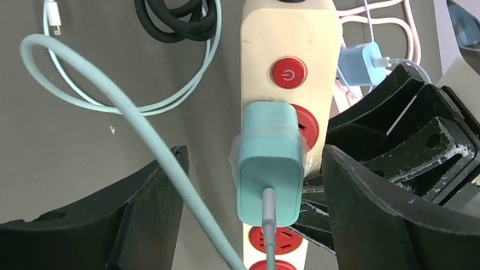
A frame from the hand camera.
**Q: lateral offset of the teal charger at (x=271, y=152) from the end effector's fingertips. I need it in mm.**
7 mm to the right

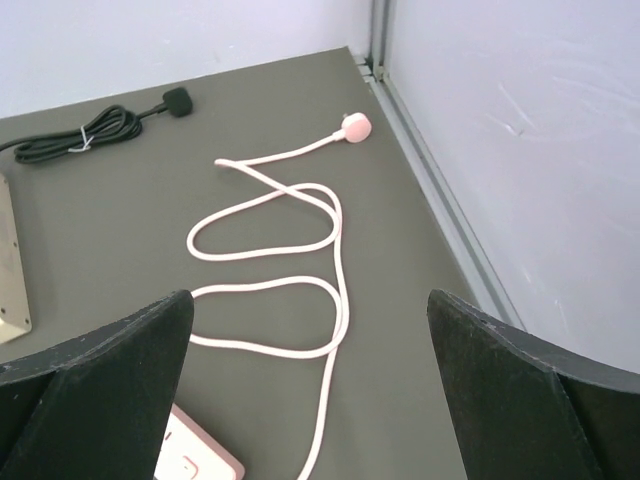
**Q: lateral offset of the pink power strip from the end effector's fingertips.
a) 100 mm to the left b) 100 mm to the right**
a) 100 mm to the left

